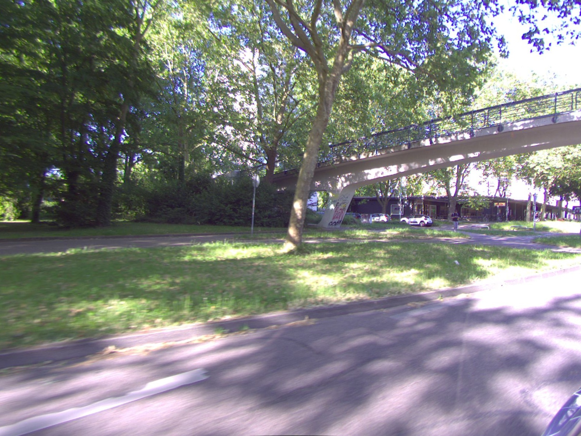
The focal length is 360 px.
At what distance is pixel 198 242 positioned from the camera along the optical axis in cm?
1403

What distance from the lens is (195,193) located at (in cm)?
2975

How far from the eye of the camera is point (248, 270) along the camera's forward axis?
8.09m

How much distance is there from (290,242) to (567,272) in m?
7.81

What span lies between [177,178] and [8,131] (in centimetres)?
1453

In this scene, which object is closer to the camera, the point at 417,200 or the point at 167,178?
the point at 167,178

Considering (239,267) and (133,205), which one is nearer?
(239,267)

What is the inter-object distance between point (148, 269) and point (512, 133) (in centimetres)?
1757

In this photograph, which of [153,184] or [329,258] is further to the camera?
[153,184]

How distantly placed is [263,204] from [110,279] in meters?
15.5

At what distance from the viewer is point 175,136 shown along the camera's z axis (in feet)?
77.7

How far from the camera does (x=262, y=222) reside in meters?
22.8

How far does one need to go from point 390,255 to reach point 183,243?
24.7 feet

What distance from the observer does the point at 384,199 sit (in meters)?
54.8

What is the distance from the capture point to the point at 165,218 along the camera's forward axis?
75.8ft

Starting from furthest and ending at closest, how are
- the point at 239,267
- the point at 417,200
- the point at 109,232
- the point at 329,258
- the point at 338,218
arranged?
the point at 417,200
the point at 338,218
the point at 109,232
the point at 329,258
the point at 239,267

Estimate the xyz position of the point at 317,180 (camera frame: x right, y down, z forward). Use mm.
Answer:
(1965, -2682, 26387)

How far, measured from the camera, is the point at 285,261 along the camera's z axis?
953 cm

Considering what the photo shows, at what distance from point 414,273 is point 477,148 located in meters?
13.4

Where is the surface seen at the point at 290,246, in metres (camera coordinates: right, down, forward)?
(0.01, 0.84, 11.28)

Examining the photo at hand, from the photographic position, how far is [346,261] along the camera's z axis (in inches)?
385

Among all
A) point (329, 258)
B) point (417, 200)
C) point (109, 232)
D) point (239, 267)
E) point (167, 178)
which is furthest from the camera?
point (417, 200)

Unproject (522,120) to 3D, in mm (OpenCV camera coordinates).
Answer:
(10406, -4197, 15983)
